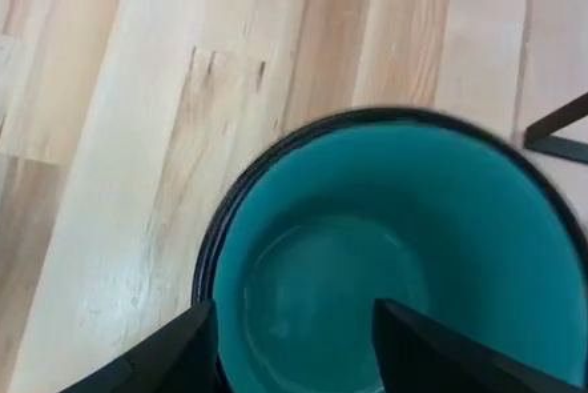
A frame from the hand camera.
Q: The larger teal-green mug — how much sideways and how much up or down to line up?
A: Translate 1.5 in to the right and 0.6 in up.
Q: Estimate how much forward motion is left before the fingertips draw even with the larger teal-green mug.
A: Close to 2.1 in.
